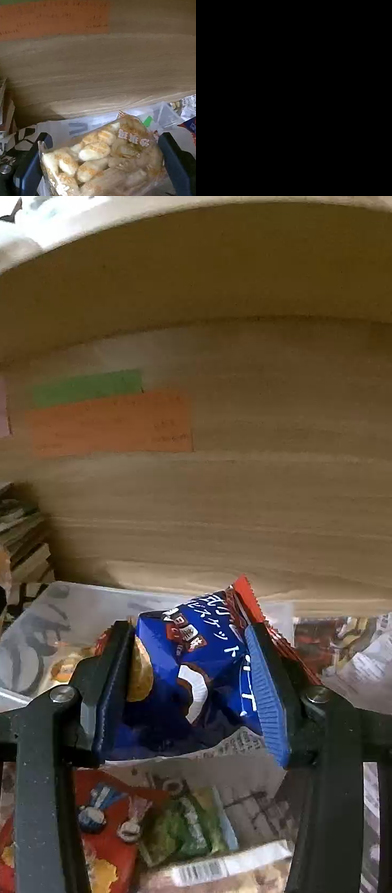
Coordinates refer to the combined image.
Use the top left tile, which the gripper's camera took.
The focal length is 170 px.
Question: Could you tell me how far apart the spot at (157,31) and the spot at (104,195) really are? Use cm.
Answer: approximately 32.9 centimeters

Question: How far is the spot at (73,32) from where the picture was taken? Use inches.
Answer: approximately 11.0 inches

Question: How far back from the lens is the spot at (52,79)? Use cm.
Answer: approximately 31.8 centimeters

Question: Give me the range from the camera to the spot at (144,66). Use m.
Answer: approximately 0.359 meters

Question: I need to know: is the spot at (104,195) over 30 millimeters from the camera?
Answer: yes

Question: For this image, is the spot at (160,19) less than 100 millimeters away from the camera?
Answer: no

